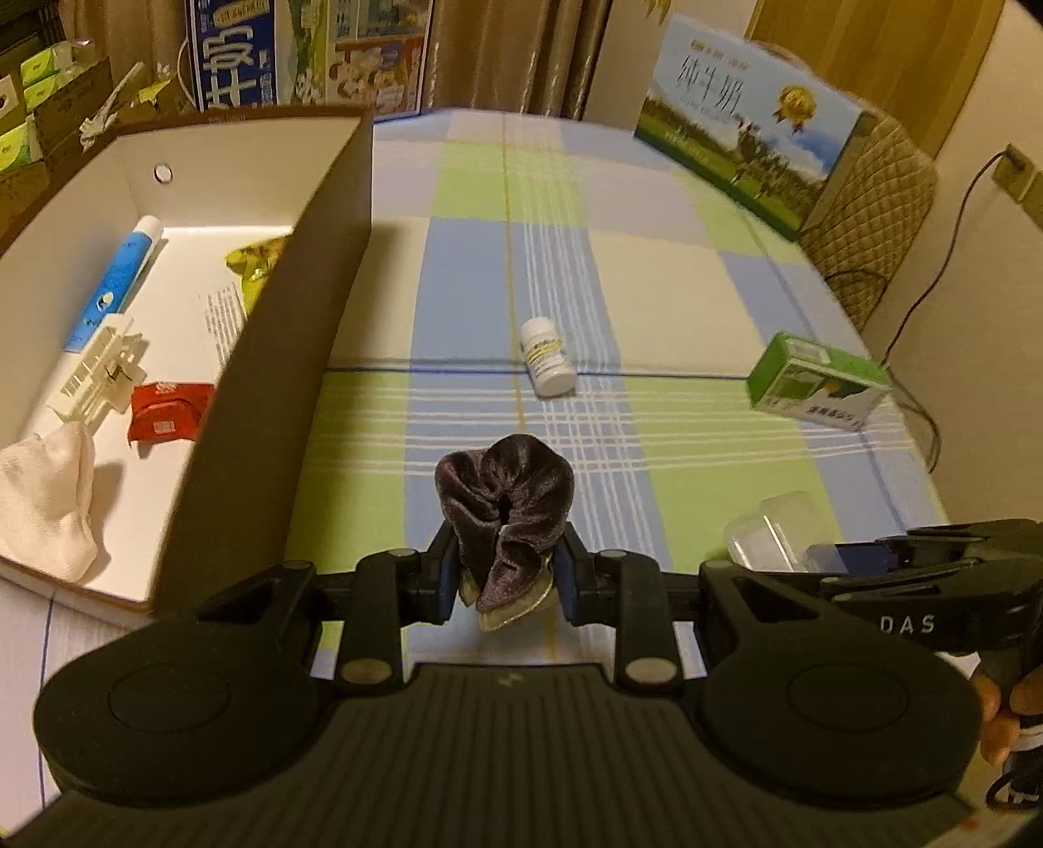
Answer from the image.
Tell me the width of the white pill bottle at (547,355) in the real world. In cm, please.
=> 2.6 cm
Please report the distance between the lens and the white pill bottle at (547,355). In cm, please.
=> 29.8 cm
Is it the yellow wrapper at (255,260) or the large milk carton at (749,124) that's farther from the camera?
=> The large milk carton
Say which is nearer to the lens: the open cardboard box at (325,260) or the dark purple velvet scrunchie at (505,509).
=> The dark purple velvet scrunchie
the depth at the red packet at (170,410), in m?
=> 0.231 m
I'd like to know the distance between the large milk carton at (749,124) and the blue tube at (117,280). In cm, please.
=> 67.3 cm
